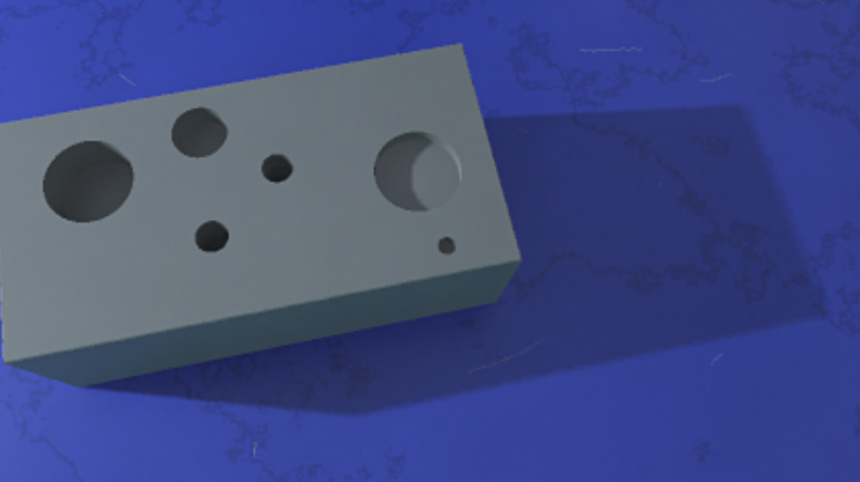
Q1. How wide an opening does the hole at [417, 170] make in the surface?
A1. 31 millimetres

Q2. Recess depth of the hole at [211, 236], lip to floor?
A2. 19 millimetres

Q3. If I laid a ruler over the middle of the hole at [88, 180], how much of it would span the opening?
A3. 32 millimetres

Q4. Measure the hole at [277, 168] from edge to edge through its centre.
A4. 11 millimetres

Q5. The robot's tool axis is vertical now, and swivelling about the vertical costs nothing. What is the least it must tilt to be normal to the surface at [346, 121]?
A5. 0°

